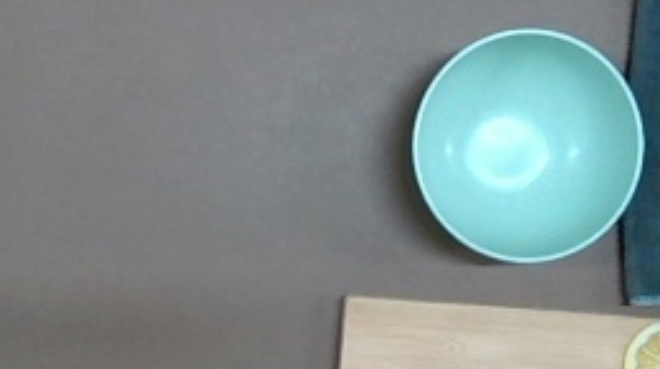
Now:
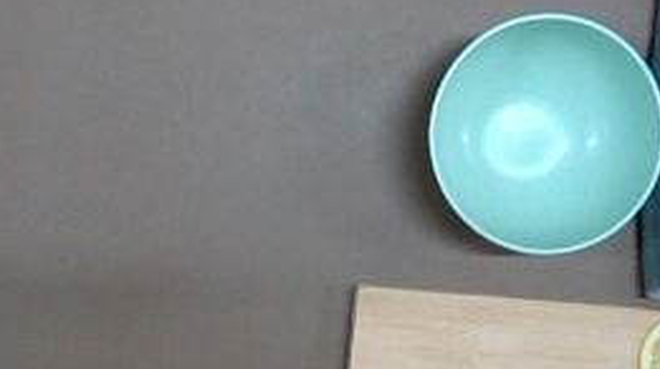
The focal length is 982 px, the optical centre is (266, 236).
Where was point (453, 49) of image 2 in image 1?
[436, 64]
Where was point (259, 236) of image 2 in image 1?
[249, 248]
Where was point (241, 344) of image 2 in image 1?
[233, 355]
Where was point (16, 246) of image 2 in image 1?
[12, 261]
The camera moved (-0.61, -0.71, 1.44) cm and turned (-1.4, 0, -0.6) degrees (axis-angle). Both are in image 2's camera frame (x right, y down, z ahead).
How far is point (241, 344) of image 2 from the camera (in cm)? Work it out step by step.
Match in image 1: (233, 355)
Lens distortion: small
With the camera's turn undone = (233, 355) rotated by (1.4, 0, 0.6) degrees = (232, 330)
Parallax in y = 330 - 344 = -14 px
Pixels from centre = 330 - 236 = 94 px
Depth = (focal length × move down - pixels from centre × move ahead) / parallax = (982 × (-0.71) - 94 × 1.44) / (-14) = (-697.22 - 135.36) / (-14) = -832.58 / (-14) = 59.5 cm
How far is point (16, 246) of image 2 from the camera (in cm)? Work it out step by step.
Match in image 1: (12, 261)
Lens distortion: small
With the camera's turn undone = (12, 261) rotated by (1.4, 0, 0.6) degrees = (12, 234)
Parallax in y = 234 - 246 = -12 px
Pixels from centre = 234 - 236 = -2 px
Depth = (focal length × move down - pixels from centre × move ahead) / parallax = (982 × (-0.71) - (-2) × 1.44) / (-12) = (-697.22 - (-2.88)) / (-12) = -694.34 / (-12) = 57.9 cm
